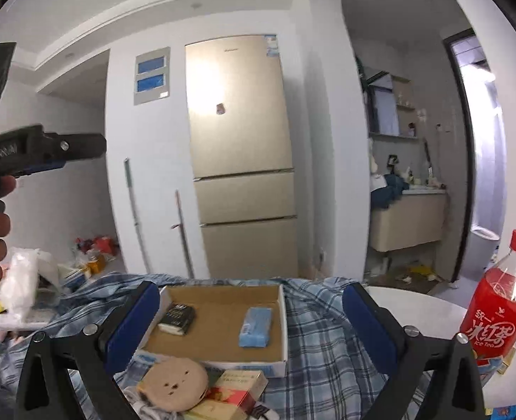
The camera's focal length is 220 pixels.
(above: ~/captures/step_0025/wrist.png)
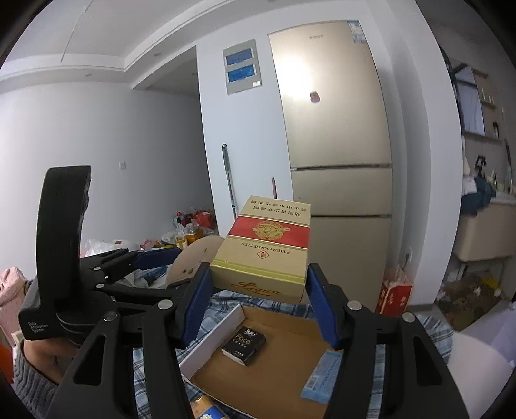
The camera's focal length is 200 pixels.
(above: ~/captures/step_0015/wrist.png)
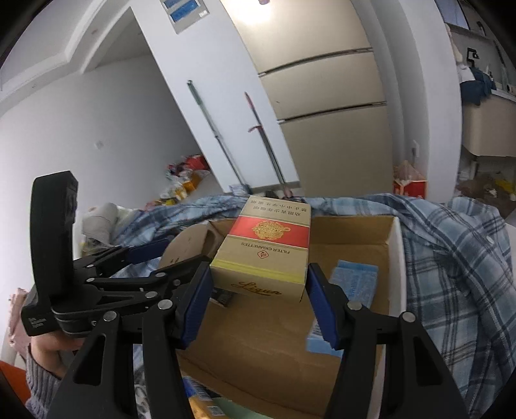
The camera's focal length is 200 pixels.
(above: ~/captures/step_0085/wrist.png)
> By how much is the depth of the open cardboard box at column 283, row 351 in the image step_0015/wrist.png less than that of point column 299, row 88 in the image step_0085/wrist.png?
454 mm
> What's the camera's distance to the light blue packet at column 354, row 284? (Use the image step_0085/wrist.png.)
147 mm
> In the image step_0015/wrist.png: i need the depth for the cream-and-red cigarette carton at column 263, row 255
118 mm
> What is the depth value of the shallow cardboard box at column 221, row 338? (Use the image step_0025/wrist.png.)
315 mm
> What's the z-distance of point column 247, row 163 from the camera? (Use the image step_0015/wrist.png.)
1668 mm
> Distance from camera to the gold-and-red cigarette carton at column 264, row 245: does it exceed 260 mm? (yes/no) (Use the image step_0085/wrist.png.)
no
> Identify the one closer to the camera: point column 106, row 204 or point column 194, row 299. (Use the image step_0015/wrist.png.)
point column 194, row 299
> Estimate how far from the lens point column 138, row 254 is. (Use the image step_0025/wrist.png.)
1740 mm
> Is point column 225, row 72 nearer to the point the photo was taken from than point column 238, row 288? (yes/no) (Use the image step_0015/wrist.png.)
no
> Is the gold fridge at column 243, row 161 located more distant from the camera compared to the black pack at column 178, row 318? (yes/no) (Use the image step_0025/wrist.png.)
yes
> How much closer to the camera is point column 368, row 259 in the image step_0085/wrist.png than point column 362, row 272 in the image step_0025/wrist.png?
1180 mm
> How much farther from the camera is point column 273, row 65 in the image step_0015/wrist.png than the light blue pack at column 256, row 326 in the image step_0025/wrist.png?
977 mm
